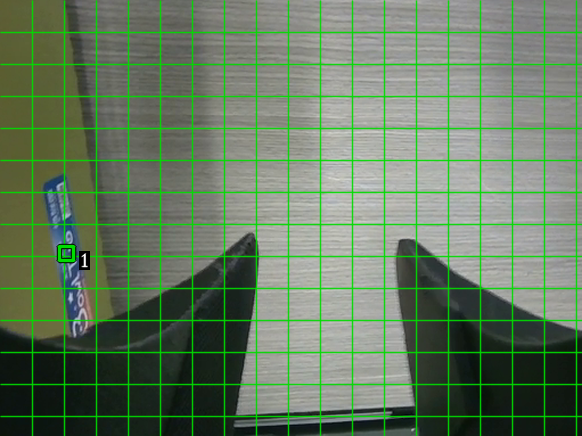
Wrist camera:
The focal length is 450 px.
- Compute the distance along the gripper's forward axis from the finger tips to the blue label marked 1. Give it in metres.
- 0.037 meters
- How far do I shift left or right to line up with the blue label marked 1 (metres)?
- 0.133 meters left
